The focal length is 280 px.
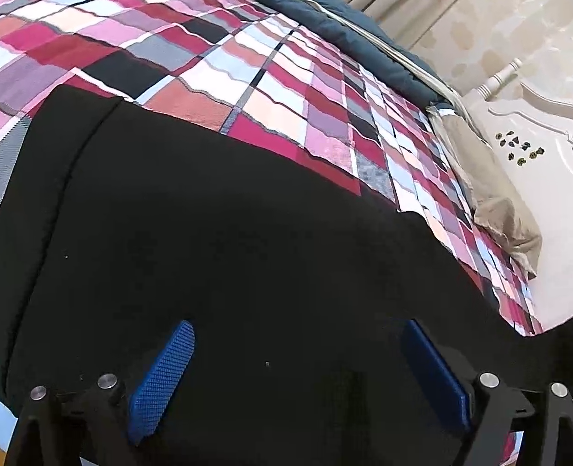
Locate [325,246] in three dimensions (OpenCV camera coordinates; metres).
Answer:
(0.025, 0.008, 0.179)

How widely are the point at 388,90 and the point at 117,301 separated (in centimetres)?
91.1

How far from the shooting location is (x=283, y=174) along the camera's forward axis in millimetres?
185

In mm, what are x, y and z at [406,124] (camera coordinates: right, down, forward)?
(294, -273, 618)

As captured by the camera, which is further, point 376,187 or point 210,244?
point 376,187

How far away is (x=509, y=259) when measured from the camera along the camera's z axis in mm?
590

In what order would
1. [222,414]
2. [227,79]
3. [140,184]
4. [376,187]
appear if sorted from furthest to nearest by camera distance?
[376,187], [227,79], [140,184], [222,414]

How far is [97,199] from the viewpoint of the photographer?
10.5 cm

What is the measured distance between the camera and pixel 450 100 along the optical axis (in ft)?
2.668

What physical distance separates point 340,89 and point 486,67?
1.369m

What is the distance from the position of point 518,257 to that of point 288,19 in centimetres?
91.5

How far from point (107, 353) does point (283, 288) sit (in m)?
0.091

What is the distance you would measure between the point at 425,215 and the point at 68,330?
388 mm

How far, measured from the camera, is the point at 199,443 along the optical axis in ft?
0.253

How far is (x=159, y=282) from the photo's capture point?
109 millimetres

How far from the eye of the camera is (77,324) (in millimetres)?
81

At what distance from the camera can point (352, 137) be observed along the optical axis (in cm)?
34.5

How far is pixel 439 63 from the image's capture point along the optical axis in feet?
4.154

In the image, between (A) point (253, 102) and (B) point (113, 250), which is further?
(A) point (253, 102)

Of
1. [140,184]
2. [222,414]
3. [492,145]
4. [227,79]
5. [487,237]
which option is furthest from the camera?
[492,145]

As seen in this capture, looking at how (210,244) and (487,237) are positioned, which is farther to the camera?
(487,237)

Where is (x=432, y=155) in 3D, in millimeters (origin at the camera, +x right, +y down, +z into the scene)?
(353, -192, 602)

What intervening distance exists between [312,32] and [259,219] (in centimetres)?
76.2
